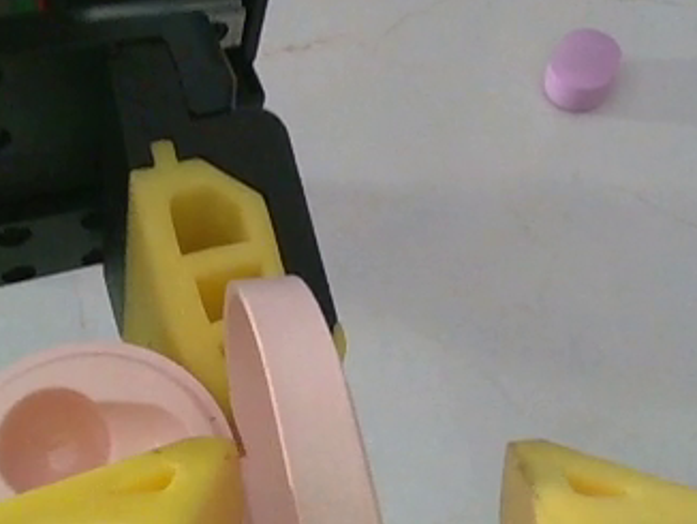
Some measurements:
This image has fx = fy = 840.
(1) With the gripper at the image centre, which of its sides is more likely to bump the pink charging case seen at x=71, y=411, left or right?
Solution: left
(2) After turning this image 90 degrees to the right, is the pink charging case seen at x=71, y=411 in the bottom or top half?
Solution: top
